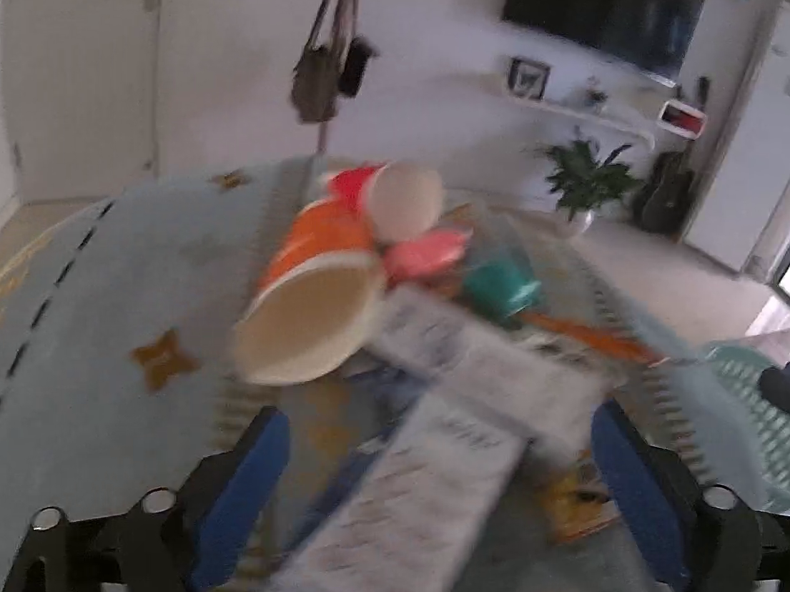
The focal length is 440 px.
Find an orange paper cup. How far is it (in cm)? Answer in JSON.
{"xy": [312, 312], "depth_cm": 19.3}
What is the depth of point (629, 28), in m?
1.614
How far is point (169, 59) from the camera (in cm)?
123.9
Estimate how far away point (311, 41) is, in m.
1.232
